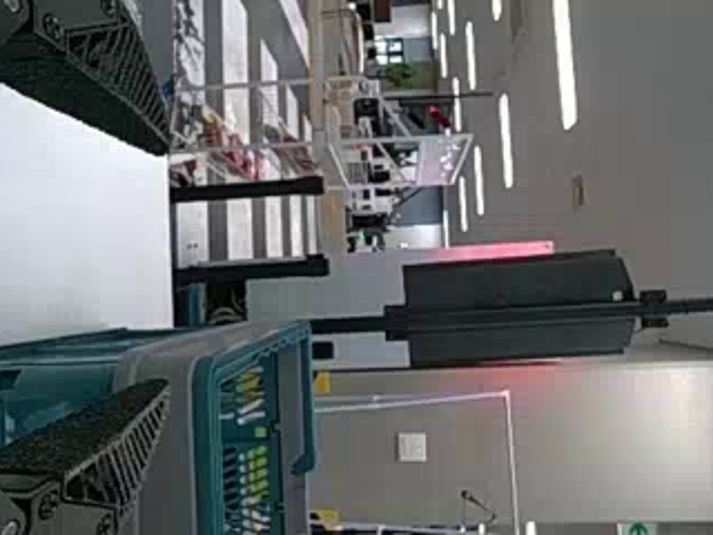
### Give the pixel coordinates of the crate.
column 199, row 444

### Please report the distance between the lens and pixel column 555, row 406. (in metres) Tell me briefly.
Close to 2.2 meters.

### Checking: how far is pixel column 616, row 203 from my camera right now (metres)? Tell me briefly.
Close to 3.3 meters.

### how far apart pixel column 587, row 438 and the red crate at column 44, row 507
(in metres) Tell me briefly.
I can't spot any red crate.

